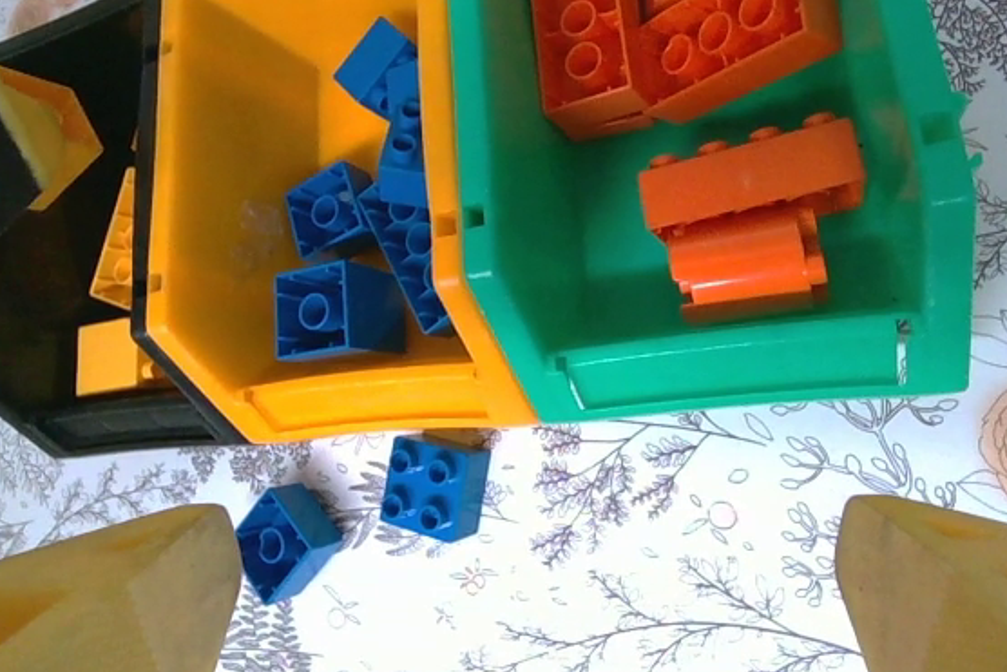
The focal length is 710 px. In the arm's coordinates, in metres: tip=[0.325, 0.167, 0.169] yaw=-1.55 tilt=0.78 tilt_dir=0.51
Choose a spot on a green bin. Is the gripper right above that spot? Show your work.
Green bin: at (524, 192)
Where the gripper would land: (734, 467)
Gap right in the image: about -0.044 m
Gap up in the image: about 0.082 m
Image right, in the arm's axes = (cos(yaw), sin(yaw)) = (cos(-1.55), sin(-1.55)) = (0.021, -1.000)
Image up, in the arm's axes = (-sin(yaw), cos(yaw)) = (1.000, 0.021)
Move = gap right * image right + gap up * image up = -0.044 * (0.021, -1.000) + 0.082 * (1.000, 0.021) = (0.081, 0.046) m
New position = tip + move = (0.325, 0.167) + (0.081, 0.046) = (0.406, 0.213) m
Distance to move = sqrt(0.081^2 + 0.046^2) = 0.093 m
Lined up (within 0.02 m)? 0.093 >= 0.02, so no
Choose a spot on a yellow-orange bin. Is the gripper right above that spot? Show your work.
Yellow-orange bin: at (236, 31)
Where the gripper would land: (734, 467)
Gap right in the image: about -0.168 m
Gap up in the image: about 0.170 m
Image right, in the arm's axes = (cos(yaw), sin(yaw)) = (cos(-1.55), sin(-1.55)) = (0.021, -1.000)
Image up, in the arm's axes = (-sin(yaw), cos(yaw)) = (1.000, 0.021)
Move = gap right * image right + gap up * image up = -0.168 * (0.021, -1.000) + 0.170 * (1.000, 0.021) = (0.166, 0.172) m
New position = tip + move = (0.325, 0.167) + (0.166, 0.172) = (0.491, 0.339) m
Distance to move = sqrt(0.166^2 + 0.172^2) = 0.239 m
Lined up (within 0.02 m)? 0.239 >= 0.02, so no
